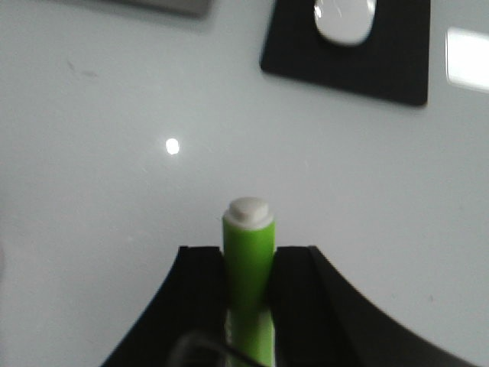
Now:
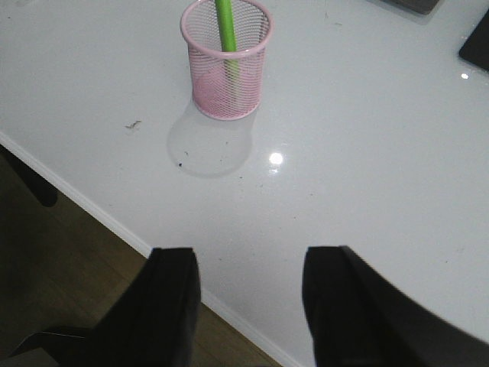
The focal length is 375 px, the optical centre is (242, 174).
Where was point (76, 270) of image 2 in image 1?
out of view
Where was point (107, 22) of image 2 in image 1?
out of view
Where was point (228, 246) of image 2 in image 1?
out of view
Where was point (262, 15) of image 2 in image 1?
out of view
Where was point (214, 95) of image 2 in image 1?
out of view
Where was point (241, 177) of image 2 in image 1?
out of view
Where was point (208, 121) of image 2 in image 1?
out of view
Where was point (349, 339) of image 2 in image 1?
on the gripper
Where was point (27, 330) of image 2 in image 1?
out of view
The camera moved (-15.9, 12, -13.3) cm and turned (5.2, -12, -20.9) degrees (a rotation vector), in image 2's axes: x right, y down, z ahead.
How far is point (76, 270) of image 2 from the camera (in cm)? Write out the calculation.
Match in image 1: out of view, so can't triangulate
Depth by eye ≈ 109.1 cm
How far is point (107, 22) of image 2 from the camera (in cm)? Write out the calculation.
Match in image 1: out of view, so can't triangulate
Depth by eye ≈ 50.0 cm
